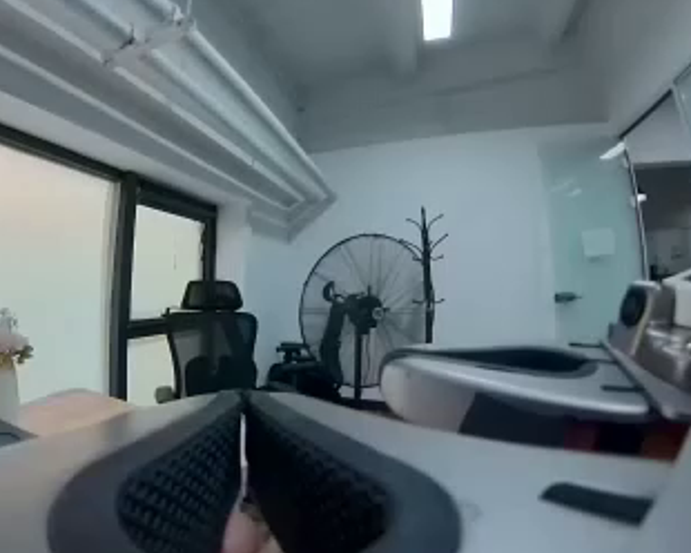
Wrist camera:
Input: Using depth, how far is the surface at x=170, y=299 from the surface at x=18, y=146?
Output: 4.5 ft
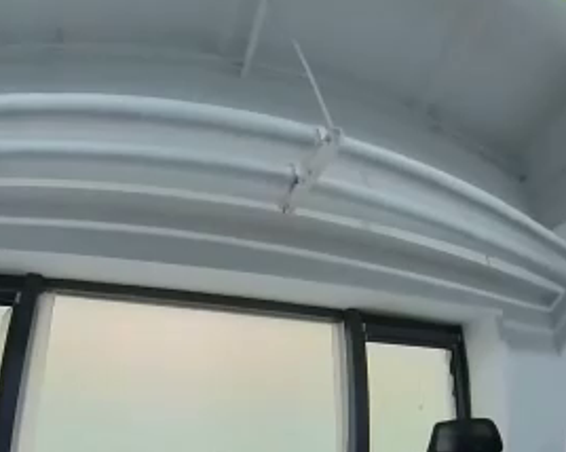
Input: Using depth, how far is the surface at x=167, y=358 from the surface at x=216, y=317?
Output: 1.1 ft
